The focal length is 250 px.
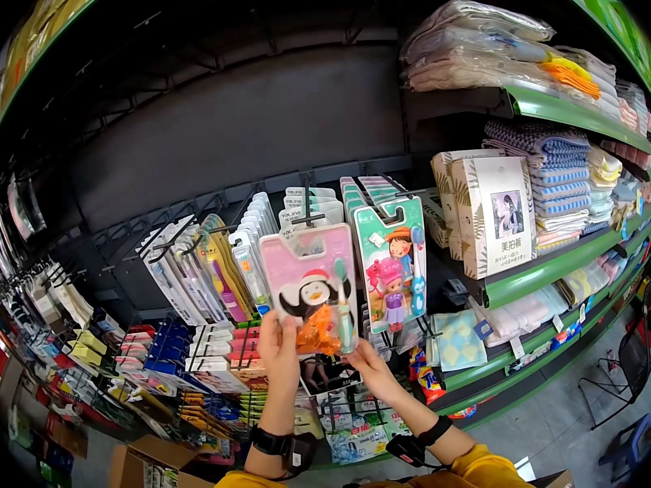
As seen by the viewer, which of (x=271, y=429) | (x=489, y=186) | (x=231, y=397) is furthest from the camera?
(x=231, y=397)

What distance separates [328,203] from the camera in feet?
1.319

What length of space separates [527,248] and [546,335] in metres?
0.476

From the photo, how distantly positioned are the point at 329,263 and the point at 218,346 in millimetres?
453

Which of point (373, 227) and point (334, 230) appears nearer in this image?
point (334, 230)

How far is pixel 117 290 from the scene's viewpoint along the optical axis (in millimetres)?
598

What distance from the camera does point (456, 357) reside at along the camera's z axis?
1.666ft

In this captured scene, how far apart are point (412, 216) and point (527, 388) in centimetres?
148.6

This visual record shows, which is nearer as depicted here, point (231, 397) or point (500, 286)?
point (500, 286)

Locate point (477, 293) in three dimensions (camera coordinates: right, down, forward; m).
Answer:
(0.235, 0.076, 0.331)

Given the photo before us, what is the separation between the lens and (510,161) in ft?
0.972

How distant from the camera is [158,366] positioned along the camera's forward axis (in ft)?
1.612

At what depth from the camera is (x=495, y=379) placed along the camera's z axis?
693 mm

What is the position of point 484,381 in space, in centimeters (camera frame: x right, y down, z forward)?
(59.1, 51.2, 68.8)

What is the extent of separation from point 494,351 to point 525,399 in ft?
3.260

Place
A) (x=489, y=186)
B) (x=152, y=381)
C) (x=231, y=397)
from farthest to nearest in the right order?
(x=231, y=397) → (x=152, y=381) → (x=489, y=186)

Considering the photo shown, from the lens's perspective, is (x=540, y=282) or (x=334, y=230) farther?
(x=540, y=282)

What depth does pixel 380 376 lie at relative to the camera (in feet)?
1.062

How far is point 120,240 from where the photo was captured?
47.7cm

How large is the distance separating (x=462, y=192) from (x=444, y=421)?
0.349 m

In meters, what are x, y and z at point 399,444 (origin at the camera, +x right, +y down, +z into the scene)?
(0.111, 0.306, 0.279)

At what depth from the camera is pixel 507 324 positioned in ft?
1.604

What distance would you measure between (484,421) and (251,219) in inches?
67.68
